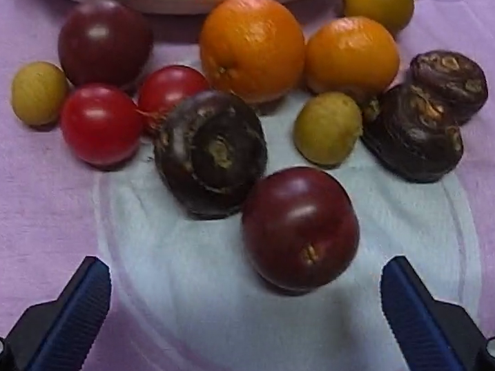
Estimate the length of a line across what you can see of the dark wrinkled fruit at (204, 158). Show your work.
Real span: about 3.9 cm
Endpoints: (170, 189), (256, 114)
Span in pixels = sqrt((256 - 170)^2 + (189 - 114)^2) = 114 px
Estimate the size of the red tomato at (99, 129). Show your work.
Real span: about 2.9 cm
Endpoints: (88, 163), (113, 88)
Span in pixels = sqrt((113 - 88)^2 + (163 - 88)^2) = 79 px
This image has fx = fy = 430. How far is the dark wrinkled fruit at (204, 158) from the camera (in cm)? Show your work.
Depth = focal length * real span / span in pixels = 430 * 3.9 / 114 = 14.7 cm
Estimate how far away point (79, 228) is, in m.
0.14
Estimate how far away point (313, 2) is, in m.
0.23
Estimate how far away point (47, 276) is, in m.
0.13
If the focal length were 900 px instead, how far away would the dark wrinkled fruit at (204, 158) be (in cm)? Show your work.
Depth = focal length * real span / span in pixels = 900 * 3.9 / 114 = 30.8 cm
